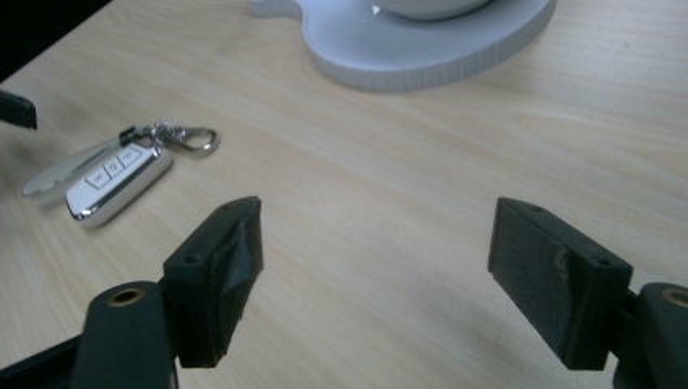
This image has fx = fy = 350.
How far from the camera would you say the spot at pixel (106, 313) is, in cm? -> I'd say 5.9 cm.
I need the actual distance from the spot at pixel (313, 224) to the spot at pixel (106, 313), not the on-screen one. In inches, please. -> Close to 4.8 in.
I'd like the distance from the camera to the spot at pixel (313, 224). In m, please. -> Estimated at 0.179 m.
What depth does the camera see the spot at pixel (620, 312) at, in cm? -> 6.4 cm.
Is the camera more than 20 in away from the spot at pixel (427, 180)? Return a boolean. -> False
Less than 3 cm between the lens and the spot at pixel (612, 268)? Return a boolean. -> False
